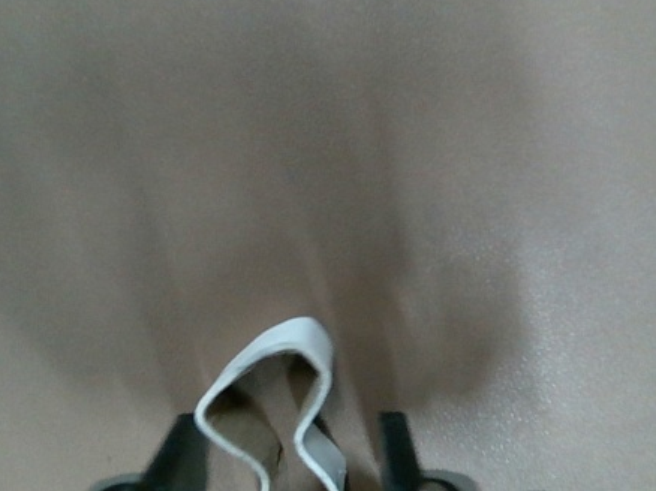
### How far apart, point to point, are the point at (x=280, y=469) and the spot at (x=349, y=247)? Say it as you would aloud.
six centimetres

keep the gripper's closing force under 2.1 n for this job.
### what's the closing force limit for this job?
the closing force has to stay under 2.1 n.

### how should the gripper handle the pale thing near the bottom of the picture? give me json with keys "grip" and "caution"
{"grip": "close gently on both sides", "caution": "it looks thin and bendy, so don't squeeze or tug it hard"}

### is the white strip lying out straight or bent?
it's bent into a loop shape.

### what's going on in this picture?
a white strip curves up between two dark gripper fingers, in front of a plain beige-brown surface with soft shadows on it.

